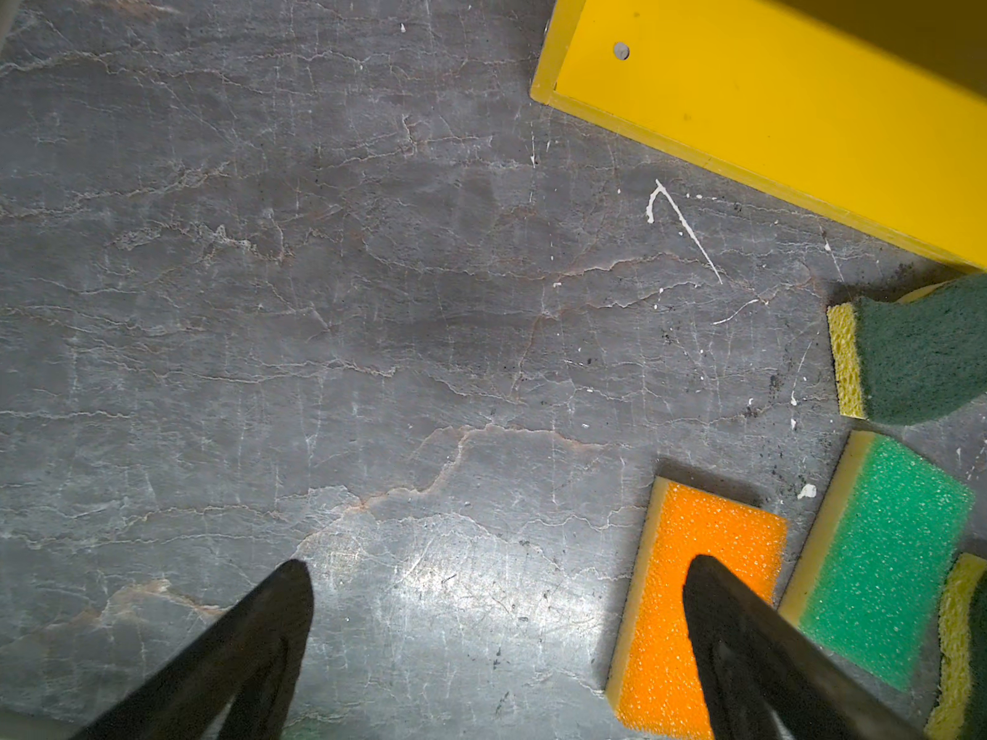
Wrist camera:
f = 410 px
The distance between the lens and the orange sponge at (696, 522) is 0.22 m.
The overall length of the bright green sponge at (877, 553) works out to 0.11 m.
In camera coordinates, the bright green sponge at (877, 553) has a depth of 0.23 m.
